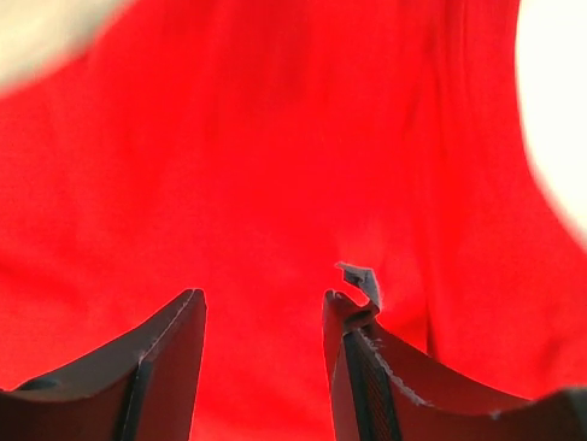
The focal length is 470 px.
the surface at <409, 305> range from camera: 0.228 metres
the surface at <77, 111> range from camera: 0.210 metres
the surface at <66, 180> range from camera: 0.226 metres
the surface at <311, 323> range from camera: 0.243 metres
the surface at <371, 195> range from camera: 0.207 metres
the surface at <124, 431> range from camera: 0.070 metres
